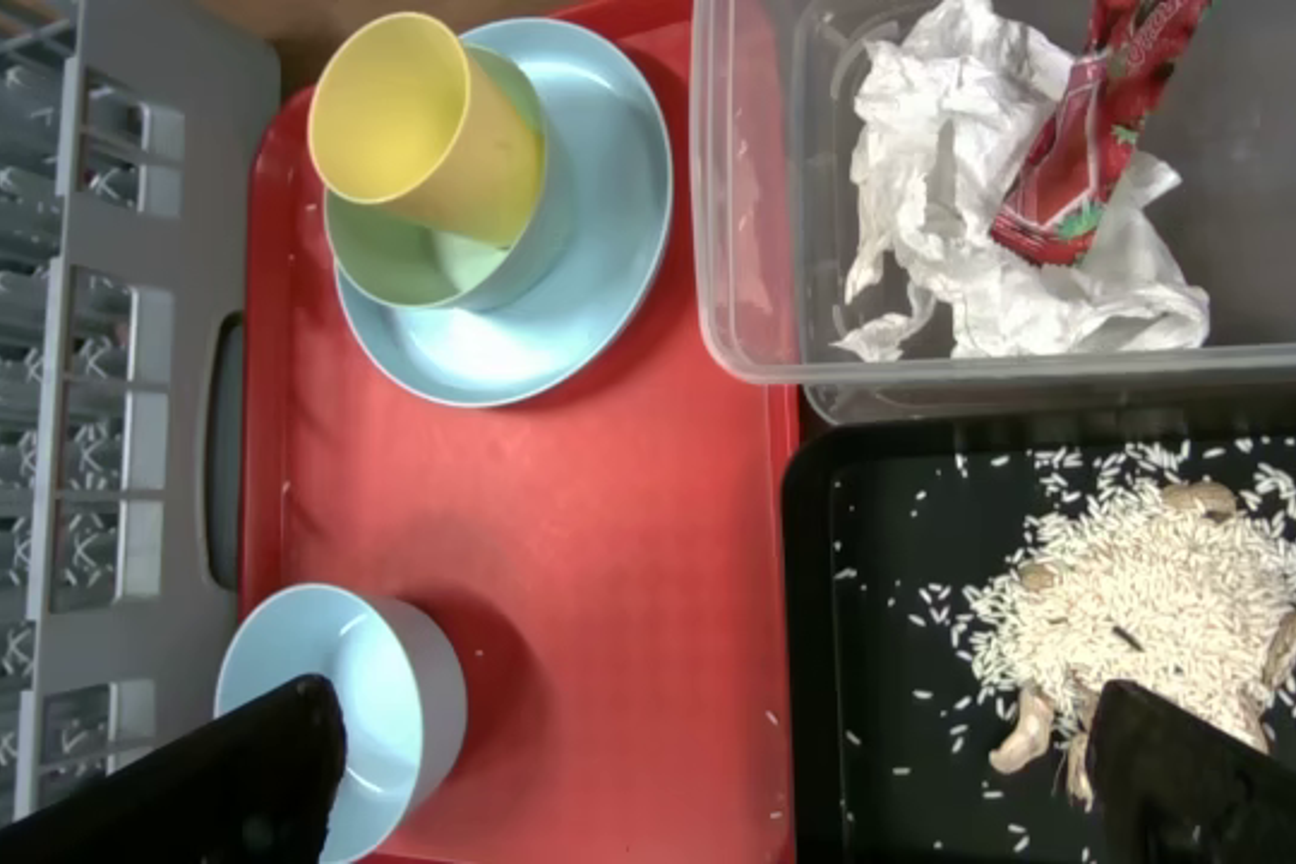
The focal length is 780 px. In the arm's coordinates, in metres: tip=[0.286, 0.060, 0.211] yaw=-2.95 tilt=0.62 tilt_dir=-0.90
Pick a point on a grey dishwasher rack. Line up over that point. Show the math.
Grey dishwasher rack: at (99, 291)
Going straight down, the gripper lands at: (895, 583)
Offset right in the image ≈ -0.349 m
Offset up in the image ≈ 0.129 m
Image right, in the arm's axes = (cos(yaw), sin(yaw)) = (cos(-2.95), sin(-2.95)) = (-0.982, -0.190)
Image up, in the arm's axes = (-sin(yaw), cos(yaw)) = (0.190, -0.982)
Move = offset right · image right + offset up · image up = -0.349 · (-0.982, -0.190) + 0.129 · (0.190, -0.982) = (0.367, -0.060) m
Target = tip + move = (0.286, 0.060) + (0.367, -0.060) = (0.653, 0.000) m
Length of the move = √(0.367² + (-0.060)²) = 0.372 m
Lined up before moving (within 0.02 m)? 0.372 ≥ 0.02, so no
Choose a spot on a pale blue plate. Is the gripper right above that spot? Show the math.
Pale blue plate: at (603, 265)
Going straight down, the gripper lands at: (895, 583)
Offset right in the image ≈ -0.126 m
Offset up in the image ≈ 0.139 m
Image right, in the arm's axes = (cos(yaw), sin(yaw)) = (cos(-2.95), sin(-2.95)) = (-0.982, -0.190)
Image up, in the arm's axes = (-sin(yaw), cos(yaw)) = (0.190, -0.982)
Move = offset right · image right + offset up · image up = -0.126 · (-0.982, -0.190) + 0.139 · (0.190, -0.982) = (0.150, -0.113) m
Target = tip + move = (0.286, 0.060) + (0.150, -0.113) = (0.436, -0.053) m
Length of the move = √(0.150² + (-0.113)²) = 0.188 m
Lined up (within 0.02 m)? 0.188 ≥ 0.02, so no
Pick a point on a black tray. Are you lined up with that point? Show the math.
Black tray: at (891, 721)
Going straight down, the gripper lands at: (895, 583)
Offset right in the image ≈ -0.003 m
Offset up in the image ≈ -0.051 m
Image right, in the arm's axes = (cos(yaw), sin(yaw)) = (cos(-2.95), sin(-2.95)) = (-0.982, -0.190)
Image up, in the arm's axes = (-sin(yaw), cos(yaw)) = (0.190, -0.982)
Move = offset right · image right + offset up · image up = -0.003 · (-0.982, -0.190) + (-0.051) · (0.190, -0.982) = (-0.007, 0.051) m
Target = tip + move = (0.286, 0.060) + (-0.007, 0.051) = (0.279, 0.111) m
Length of the move = √((-0.007)² + 0.051²) = 0.051 m
Lined up (within 0.02 m)? 0.051 ≥ 0.02, so no
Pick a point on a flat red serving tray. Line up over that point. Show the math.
Flat red serving tray: at (603, 553)
Going straight down, the gripper lands at: (895, 583)
Offset right in the image ≈ -0.125 m
Offset up in the image ≈ 0.010 m
Image right, in the arm's axes = (cos(yaw), sin(yaw)) = (cos(-2.95), sin(-2.95)) = (-0.982, -0.190)
Image up, in the arm's axes = (-sin(yaw), cos(yaw)) = (0.190, -0.982)
Move = offset right · image right + offset up · image up = -0.125 · (-0.982, -0.190) + 0.010 · (0.190, -0.982) = (0.125, 0.014) m
Target = tip + move = (0.286, 0.060) + (0.125, 0.014) = (0.411, 0.074) m
Length of the move = √(0.125² + 0.014²) = 0.126 m
Lined up before moving (within 0.02 m)? 0.126 ≥ 0.02, so no
